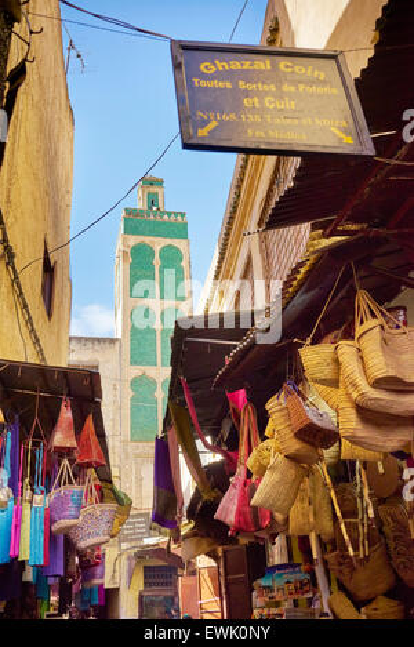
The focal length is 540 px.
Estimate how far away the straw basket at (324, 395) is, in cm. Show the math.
Opposite edges: (310, 383), (337, 408)
True size ≈ 23.2 cm
Size in the image = √((337 − 310)² + (408 − 383)²) = 37 px
Distance from the camera = focal length × true size ÷ size in the image = 540 × 23.2 ÷ 37 = 338.6 cm
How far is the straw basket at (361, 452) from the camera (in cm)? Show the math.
Opposite edges: (340, 444), (381, 460)
True size ≈ 29.0 cm
Size in the image = √((381 − 340)² + (460 − 444)²) = 44 px
Distance from the camera = focal length × true size ÷ size in the image = 540 × 29.0 ÷ 44 = 355.9 cm
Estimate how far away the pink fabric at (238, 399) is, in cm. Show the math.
Opposite edges: (234, 391), (240, 412)
True size ≈ 24.5 cm
Size in the image = √((240 − 234)² + (412 − 391)²) = 22 px
Distance from the camera = focal length × true size ÷ size in the image = 540 × 24.5 ÷ 22 = 601.4 cm
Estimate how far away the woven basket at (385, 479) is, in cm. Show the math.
Opposite edges: (385, 455), (385, 499)
True size ≈ 36.0 cm
Size in the image = 499 − 455 = 44 px
Distance from the camera = focal length × true size ÷ size in the image = 540 × 36.0 ÷ 44 = 441.8 cm
